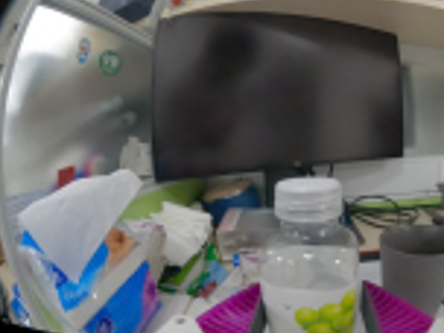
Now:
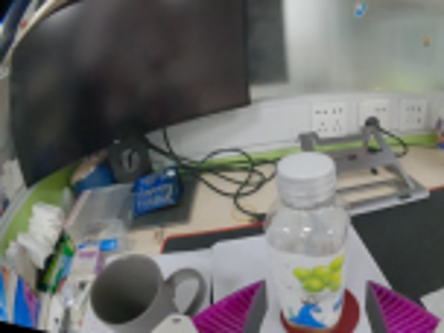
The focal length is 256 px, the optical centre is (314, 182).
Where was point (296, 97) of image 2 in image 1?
[428, 156]
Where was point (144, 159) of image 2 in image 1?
hidden
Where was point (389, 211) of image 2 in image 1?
out of view
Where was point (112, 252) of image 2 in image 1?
hidden
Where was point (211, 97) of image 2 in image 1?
[377, 145]
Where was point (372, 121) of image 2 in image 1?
out of view
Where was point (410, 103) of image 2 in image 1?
out of view
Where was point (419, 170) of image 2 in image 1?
out of view
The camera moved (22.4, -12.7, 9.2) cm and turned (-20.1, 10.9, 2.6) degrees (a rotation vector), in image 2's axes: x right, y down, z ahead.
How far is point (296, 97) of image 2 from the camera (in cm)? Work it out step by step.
Match in image 1: (428, 156)
Lens distortion: too large to triangulate
Depth by eye ≈ 54.8 cm
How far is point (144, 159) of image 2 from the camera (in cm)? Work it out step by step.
Match in image 1: hidden, so can't triangulate
Depth by eye ≈ 46.9 cm
